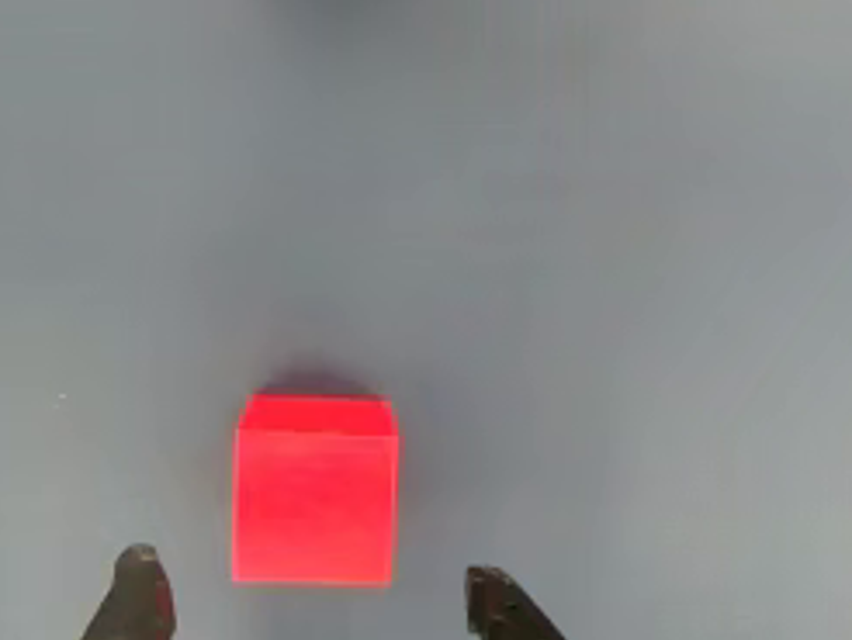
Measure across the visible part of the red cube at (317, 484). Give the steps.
True span ≈ 3.1 cm
Edges: (233, 484), (396, 484)
Span in the image = 396 - 233 = 163 px
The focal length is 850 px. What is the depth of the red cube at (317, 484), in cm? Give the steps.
Depth = focal length · true span / span in the image = 850 · 3.1 / 163 = 16.2 cm
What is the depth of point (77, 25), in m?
0.18
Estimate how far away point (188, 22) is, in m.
0.18
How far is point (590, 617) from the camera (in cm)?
20.2
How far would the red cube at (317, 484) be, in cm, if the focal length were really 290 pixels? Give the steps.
Depth = focal length · true span / span in the image = 290 · 3.1 / 163 = 5.5 cm
